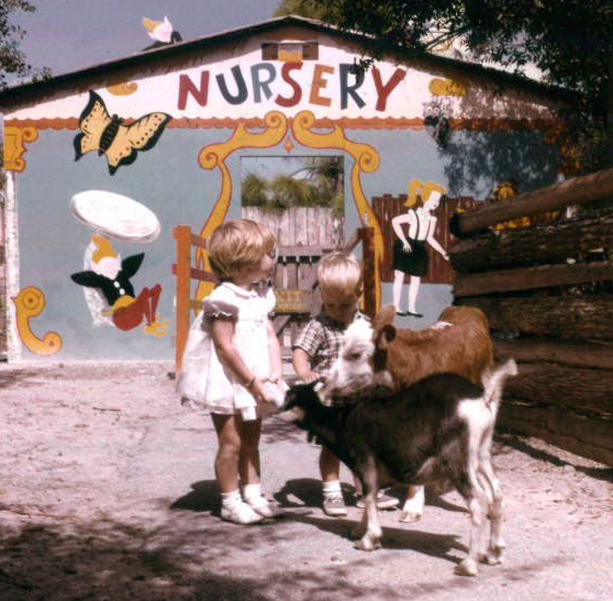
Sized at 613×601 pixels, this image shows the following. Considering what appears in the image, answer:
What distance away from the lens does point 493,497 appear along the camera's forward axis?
3400mm

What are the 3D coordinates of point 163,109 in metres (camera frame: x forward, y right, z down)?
(11.70, -2.12, -2.83)

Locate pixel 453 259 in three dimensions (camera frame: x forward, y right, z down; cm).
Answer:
(772, 143, -40)

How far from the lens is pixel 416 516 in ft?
13.3

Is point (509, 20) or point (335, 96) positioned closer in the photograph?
point (509, 20)

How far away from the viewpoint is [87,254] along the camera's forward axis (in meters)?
11.8

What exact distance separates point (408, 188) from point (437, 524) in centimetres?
830

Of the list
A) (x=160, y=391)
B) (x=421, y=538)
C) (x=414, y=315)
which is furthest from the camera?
(x=414, y=315)

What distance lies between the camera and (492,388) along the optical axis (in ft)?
11.1

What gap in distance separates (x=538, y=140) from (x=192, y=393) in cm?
930

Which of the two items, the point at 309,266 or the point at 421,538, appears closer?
the point at 421,538

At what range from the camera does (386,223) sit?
11.7 metres

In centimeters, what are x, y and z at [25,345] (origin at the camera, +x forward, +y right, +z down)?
(1173, -417, 67)

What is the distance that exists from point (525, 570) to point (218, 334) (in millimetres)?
1762

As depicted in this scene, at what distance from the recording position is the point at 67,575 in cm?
311

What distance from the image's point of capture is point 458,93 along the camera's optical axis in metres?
11.7

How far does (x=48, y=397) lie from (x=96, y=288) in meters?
3.62

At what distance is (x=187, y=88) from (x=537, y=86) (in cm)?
515

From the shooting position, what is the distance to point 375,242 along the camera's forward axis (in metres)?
11.6

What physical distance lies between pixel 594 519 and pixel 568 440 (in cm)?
158

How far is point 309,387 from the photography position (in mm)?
3714

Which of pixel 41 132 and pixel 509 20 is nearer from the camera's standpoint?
pixel 509 20

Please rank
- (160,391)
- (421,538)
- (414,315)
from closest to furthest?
(421,538)
(160,391)
(414,315)
